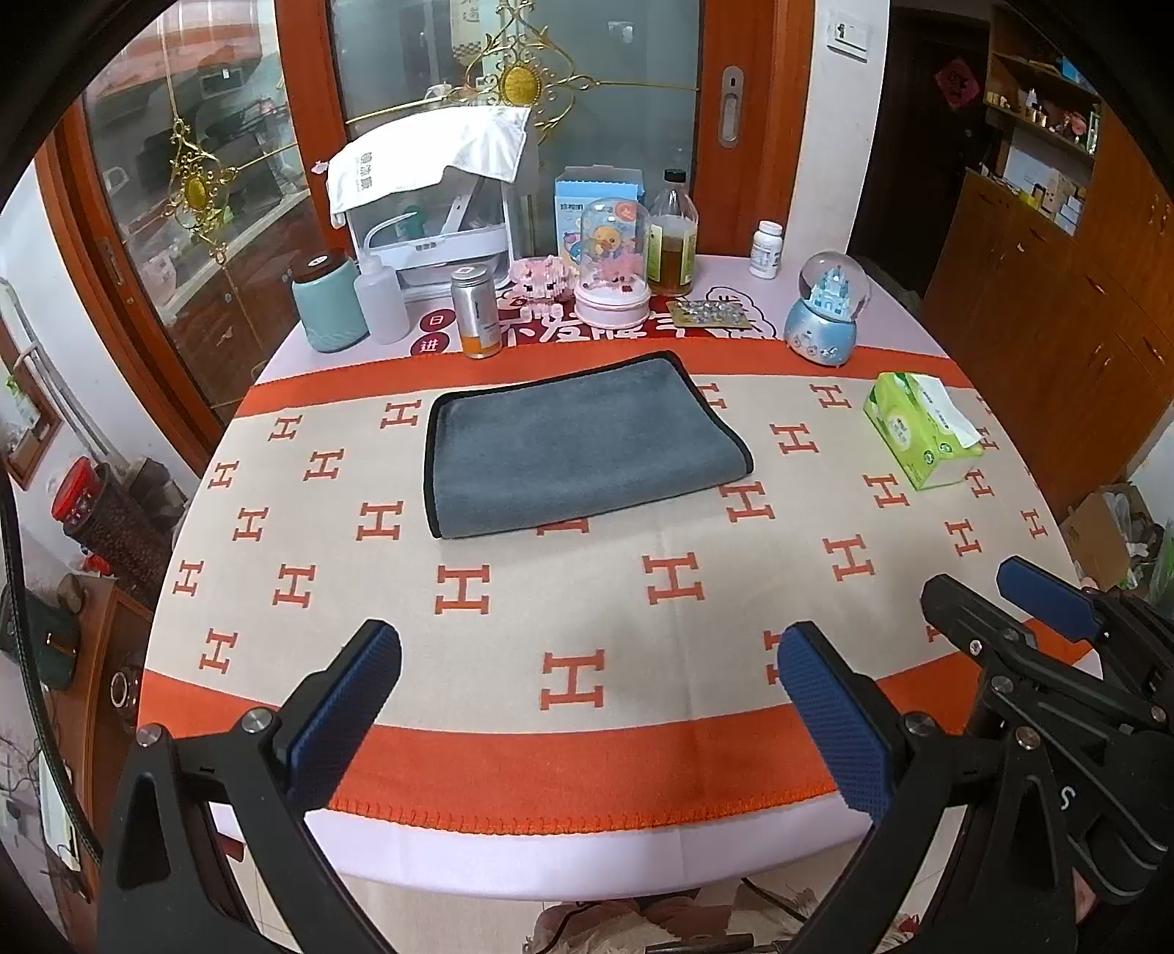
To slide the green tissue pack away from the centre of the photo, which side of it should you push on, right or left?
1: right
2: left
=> 2
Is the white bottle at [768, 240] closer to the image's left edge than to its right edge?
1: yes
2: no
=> 2
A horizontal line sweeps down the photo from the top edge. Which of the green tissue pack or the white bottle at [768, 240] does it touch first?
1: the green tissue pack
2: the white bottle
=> 2
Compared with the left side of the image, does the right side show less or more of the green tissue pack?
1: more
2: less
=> 1
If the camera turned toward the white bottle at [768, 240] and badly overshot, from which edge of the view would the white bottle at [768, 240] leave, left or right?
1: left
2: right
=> 1
